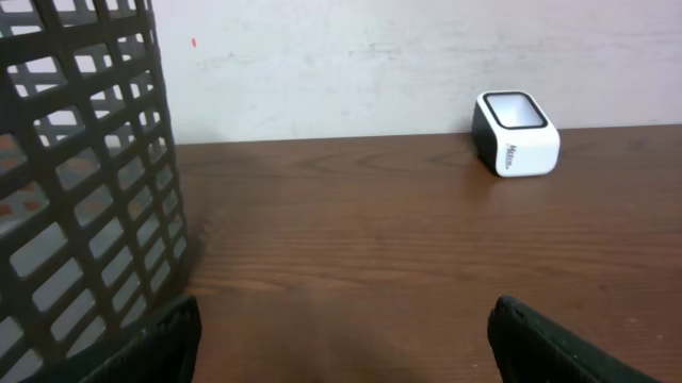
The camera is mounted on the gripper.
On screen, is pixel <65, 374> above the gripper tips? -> No.
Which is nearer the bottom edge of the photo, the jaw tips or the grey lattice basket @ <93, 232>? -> The jaw tips.
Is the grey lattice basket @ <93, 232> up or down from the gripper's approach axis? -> Down.
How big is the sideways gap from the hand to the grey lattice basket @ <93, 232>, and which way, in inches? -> 5.4 in left.
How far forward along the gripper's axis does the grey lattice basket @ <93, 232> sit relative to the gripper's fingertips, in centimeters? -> 8.9 cm.
